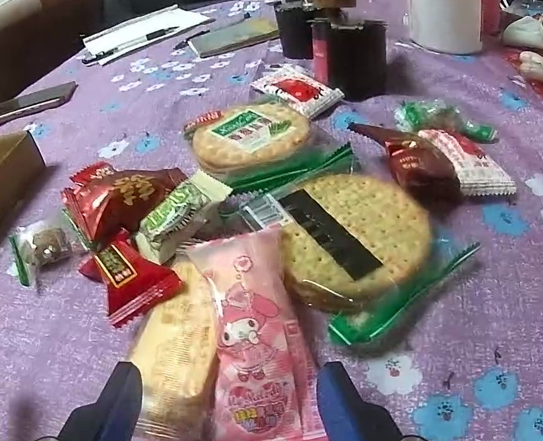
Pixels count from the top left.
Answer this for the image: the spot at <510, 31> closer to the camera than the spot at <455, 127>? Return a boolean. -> False
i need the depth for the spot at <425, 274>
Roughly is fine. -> ~15cm
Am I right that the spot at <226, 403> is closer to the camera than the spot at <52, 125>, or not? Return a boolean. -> True
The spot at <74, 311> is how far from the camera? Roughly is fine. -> ~17cm
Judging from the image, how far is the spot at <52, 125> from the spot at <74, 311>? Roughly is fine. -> ~27cm
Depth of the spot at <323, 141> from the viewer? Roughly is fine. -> ~24cm
